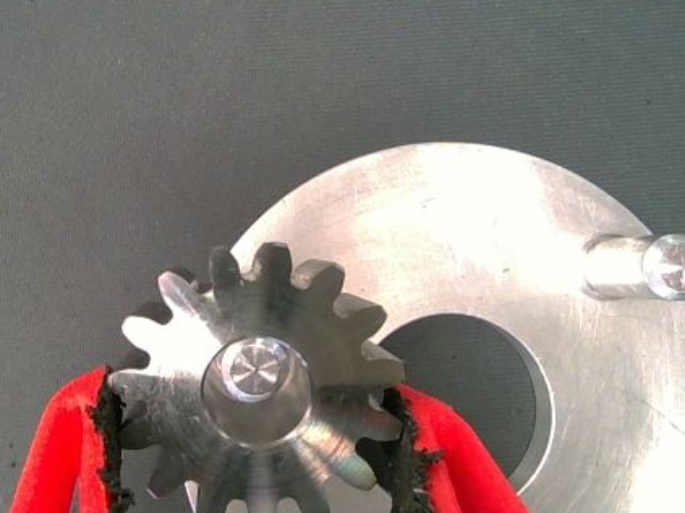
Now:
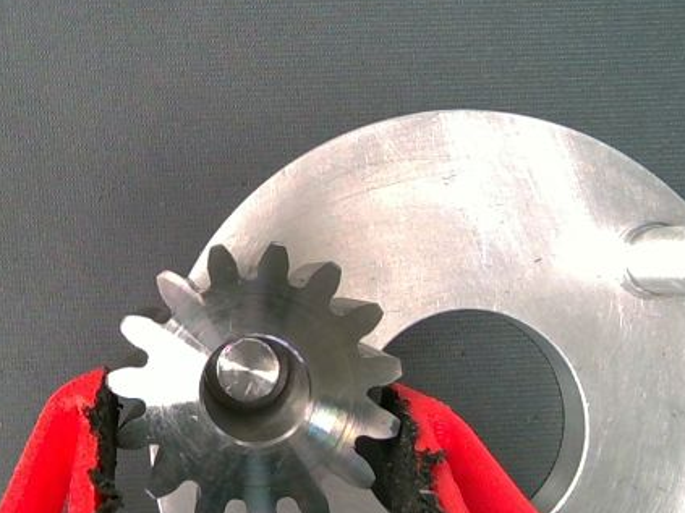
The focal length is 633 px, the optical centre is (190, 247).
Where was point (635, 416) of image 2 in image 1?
[596, 401]
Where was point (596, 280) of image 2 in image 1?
[558, 286]
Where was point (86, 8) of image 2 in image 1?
[119, 72]
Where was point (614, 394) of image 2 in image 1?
[577, 382]
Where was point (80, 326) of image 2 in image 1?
[123, 339]
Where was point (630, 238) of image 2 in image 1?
[586, 248]
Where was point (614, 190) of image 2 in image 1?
[571, 210]
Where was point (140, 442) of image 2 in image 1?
on the gripper
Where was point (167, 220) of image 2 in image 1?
[193, 248]
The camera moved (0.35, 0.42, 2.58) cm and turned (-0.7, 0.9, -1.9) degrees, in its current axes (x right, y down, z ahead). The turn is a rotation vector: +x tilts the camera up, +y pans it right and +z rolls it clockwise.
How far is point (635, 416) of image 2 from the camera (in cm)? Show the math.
Same point in image 1: (596, 401)
Lens distortion: too large to triangulate
Estimated depth ≈ 13.2 cm
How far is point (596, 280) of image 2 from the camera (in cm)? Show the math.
Same point in image 1: (558, 286)
Lens distortion: small
Without the rotation = (558, 286) rotated by (0.7, -0.9, 1.9) degrees = (543, 290)
Parallax in x = 543 - 596 = -53 px
Pixels from centre = 543 - 190 = 353 px
Depth = (focal length · move right - pixels from centre · move ahead) / parallax = (633 · 0.35 - 353 · 2.58) / (-53) = (221.55 - 910.74) / (-53) = -689.19 / (-53) = 13.0 cm
